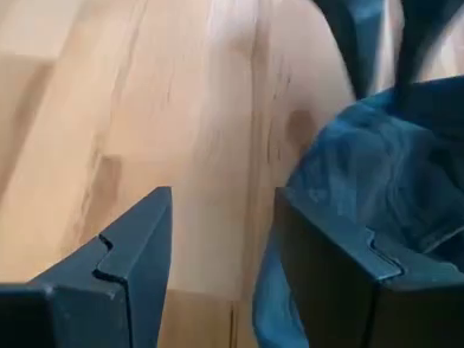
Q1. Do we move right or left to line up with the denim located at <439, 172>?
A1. right

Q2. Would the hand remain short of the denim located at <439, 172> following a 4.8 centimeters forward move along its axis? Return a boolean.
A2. True

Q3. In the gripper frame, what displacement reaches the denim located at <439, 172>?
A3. Right 12.5 centimeters / down 3.5 centimeters / forward 9.3 centimeters

